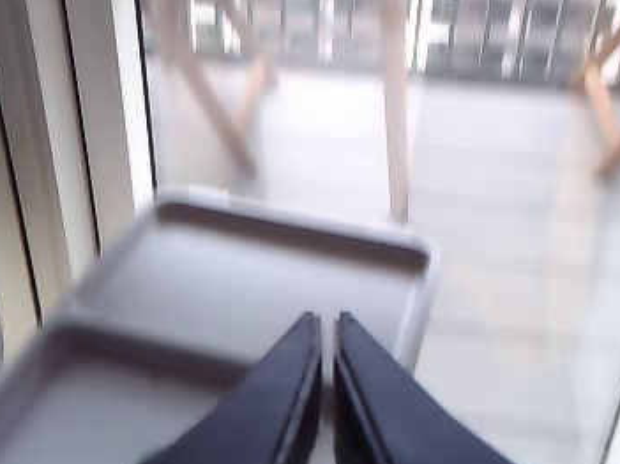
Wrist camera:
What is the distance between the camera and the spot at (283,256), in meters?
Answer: 0.631
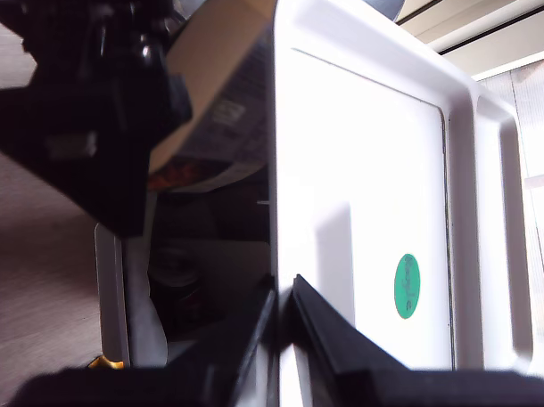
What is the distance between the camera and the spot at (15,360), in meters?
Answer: 0.810
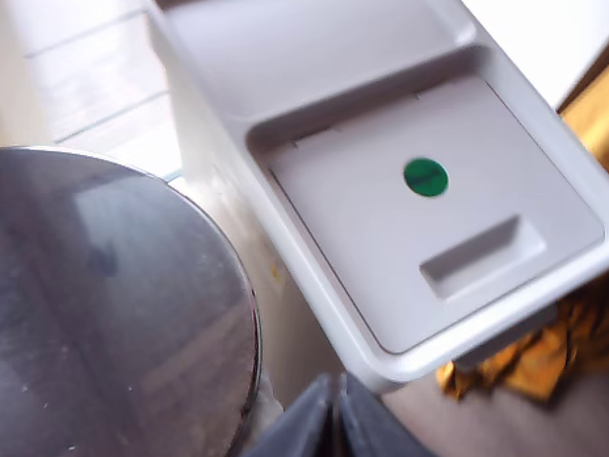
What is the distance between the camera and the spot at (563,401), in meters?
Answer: 1.112
